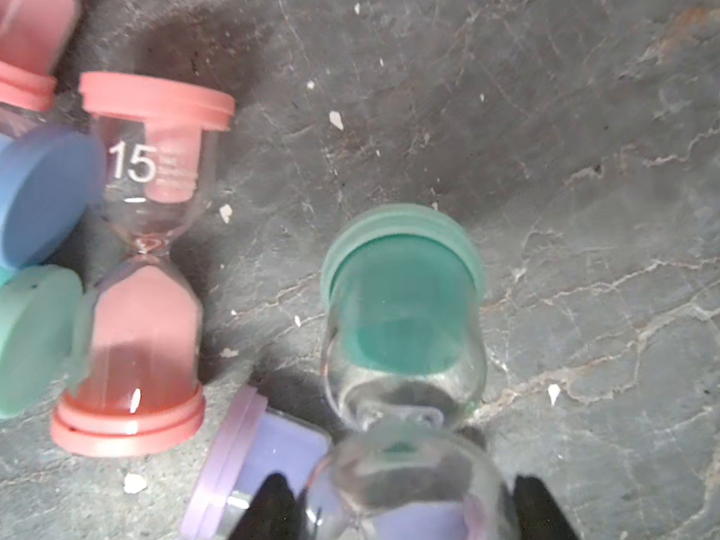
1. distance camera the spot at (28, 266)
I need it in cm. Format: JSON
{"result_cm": 18.1}
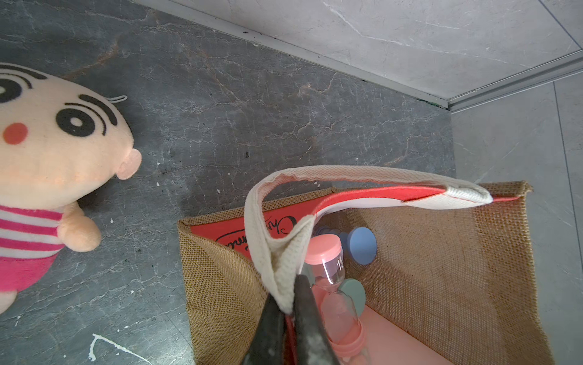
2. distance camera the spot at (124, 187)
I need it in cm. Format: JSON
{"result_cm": 23.7}
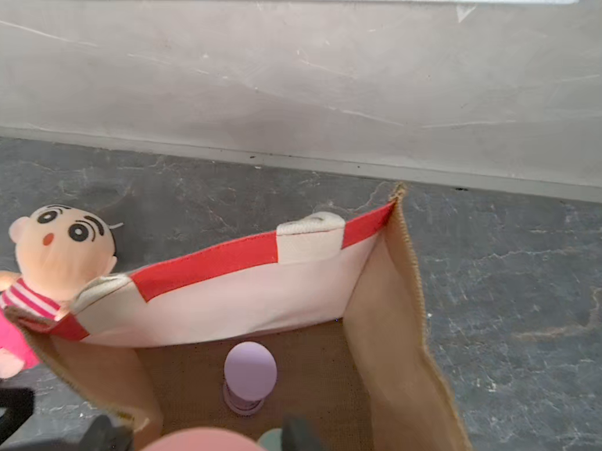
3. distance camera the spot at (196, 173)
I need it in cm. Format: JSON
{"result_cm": 52.7}
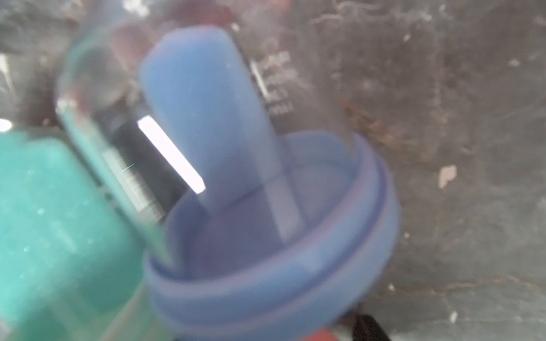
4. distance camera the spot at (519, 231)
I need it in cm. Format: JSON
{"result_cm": 9.0}
